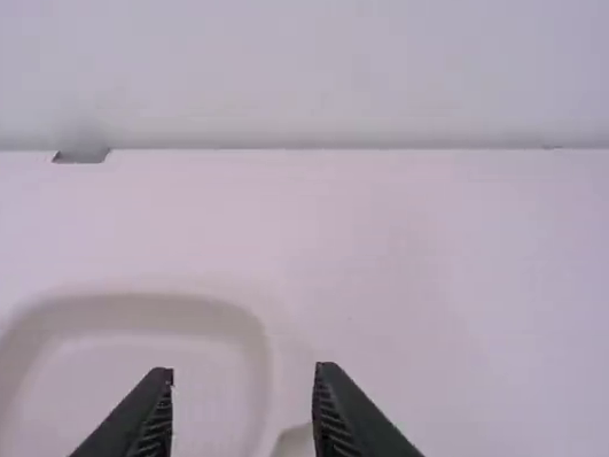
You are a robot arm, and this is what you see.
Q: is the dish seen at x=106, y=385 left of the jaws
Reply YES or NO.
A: YES
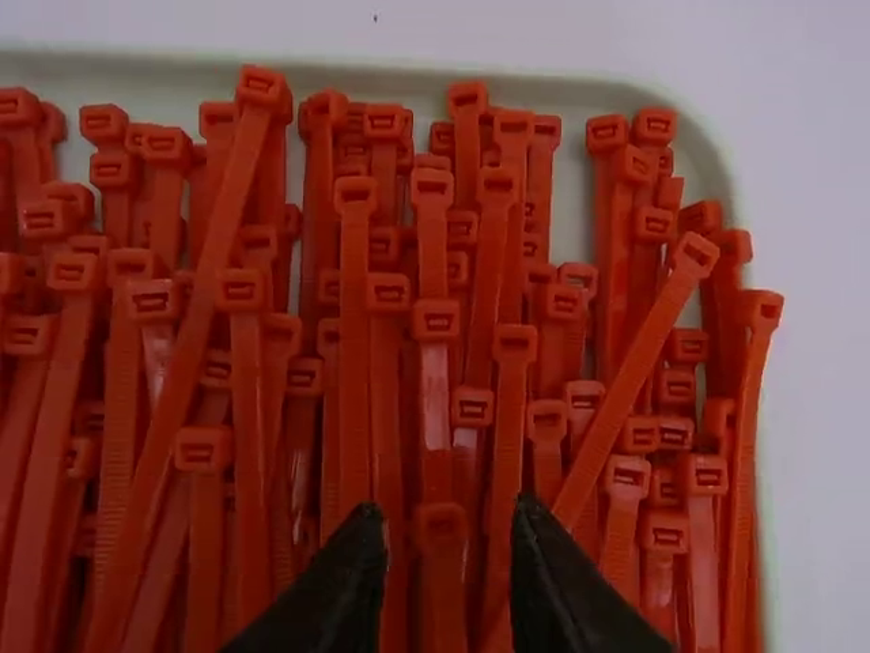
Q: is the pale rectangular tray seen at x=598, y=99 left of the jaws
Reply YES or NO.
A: NO
